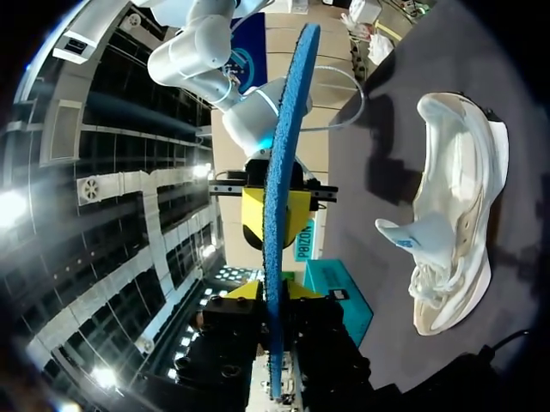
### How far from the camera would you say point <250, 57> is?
4.2 feet.

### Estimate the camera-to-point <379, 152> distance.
1.3 feet.

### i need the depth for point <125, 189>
12.3 feet.

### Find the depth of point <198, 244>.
23.6 feet.

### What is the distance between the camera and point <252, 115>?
0.9 feet.

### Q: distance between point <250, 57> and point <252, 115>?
5.5 feet.

